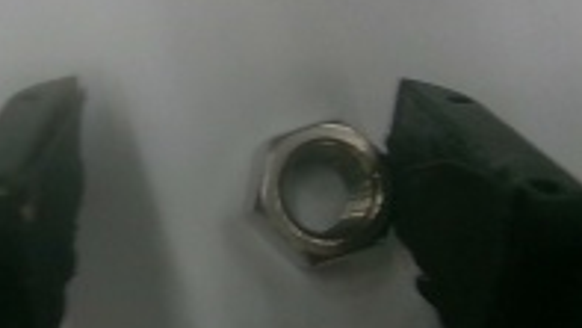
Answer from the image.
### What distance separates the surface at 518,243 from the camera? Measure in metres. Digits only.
0.072

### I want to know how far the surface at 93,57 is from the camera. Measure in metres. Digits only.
0.111

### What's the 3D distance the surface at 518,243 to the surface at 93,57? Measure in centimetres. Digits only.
7.5

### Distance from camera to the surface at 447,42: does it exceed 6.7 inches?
no

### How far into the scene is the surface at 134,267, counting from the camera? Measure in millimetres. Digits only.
108

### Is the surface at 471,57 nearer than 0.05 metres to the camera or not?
no

